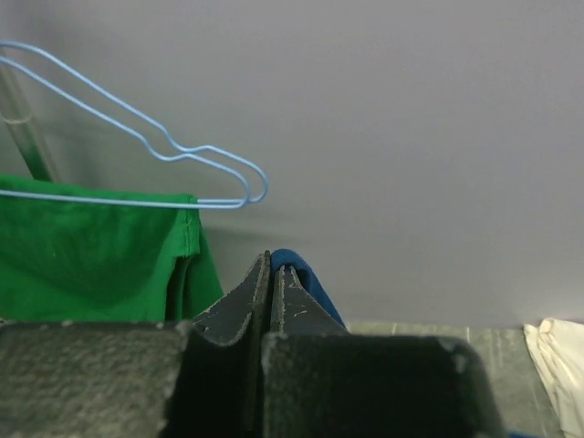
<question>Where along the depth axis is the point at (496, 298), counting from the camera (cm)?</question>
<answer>61.3cm.</answer>
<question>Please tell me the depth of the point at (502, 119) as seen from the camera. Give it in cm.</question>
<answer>34.2cm.</answer>
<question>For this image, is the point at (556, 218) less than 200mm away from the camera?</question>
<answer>No.</answer>
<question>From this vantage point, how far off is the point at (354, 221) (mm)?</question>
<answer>453mm.</answer>
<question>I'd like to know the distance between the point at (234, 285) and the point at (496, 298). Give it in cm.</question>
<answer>44.9cm.</answer>
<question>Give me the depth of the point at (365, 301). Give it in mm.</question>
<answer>610mm.</answer>
